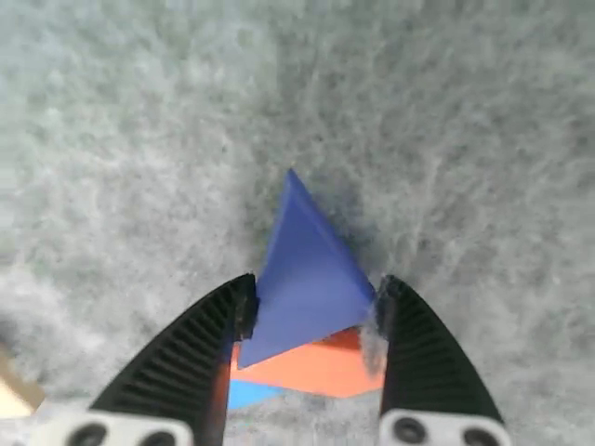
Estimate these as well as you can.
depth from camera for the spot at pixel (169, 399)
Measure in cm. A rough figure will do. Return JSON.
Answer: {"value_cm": 8}
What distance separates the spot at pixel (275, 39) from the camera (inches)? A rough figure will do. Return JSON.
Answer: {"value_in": 3}
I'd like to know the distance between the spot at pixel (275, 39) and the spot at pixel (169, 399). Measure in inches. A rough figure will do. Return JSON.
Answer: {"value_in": 3}
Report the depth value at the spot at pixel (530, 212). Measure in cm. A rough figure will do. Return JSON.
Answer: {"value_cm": 10}
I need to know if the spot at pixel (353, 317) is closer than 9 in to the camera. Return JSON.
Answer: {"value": true}
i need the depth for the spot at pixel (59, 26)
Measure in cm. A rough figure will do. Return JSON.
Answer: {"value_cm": 8}
